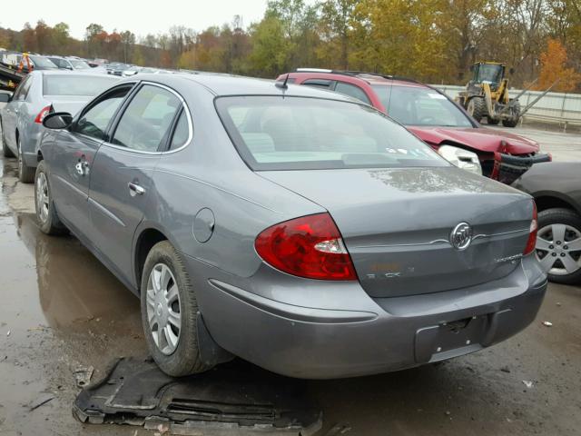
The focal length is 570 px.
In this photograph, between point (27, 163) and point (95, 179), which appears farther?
point (27, 163)

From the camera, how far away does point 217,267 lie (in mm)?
2520

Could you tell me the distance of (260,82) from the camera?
3.82 m

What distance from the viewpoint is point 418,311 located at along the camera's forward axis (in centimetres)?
243

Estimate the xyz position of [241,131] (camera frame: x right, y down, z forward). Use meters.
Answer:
(-0.26, -0.46, 3.03)

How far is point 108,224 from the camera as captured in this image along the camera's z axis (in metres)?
3.62

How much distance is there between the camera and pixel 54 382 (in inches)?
117

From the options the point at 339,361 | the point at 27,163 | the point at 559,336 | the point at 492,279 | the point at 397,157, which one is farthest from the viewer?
the point at 27,163

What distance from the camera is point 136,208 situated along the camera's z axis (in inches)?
125

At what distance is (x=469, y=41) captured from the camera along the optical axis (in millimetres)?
47375

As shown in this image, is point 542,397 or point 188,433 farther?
point 542,397

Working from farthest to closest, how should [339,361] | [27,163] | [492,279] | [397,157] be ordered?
1. [27,163]
2. [397,157]
3. [492,279]
4. [339,361]

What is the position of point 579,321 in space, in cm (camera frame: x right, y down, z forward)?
(215, 77, 428)

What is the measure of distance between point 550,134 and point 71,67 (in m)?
23.7

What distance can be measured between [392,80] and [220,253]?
6091mm

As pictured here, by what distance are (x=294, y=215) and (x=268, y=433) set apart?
3.34 feet

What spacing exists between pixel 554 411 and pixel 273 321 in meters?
1.69

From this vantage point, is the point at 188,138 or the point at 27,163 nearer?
the point at 188,138

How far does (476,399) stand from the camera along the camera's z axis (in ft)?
9.99

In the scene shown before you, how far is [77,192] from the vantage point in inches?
165

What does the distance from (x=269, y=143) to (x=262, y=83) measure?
895 millimetres

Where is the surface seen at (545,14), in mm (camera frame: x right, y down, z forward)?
(18581, -14805, 41906)

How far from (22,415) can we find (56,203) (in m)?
2.53
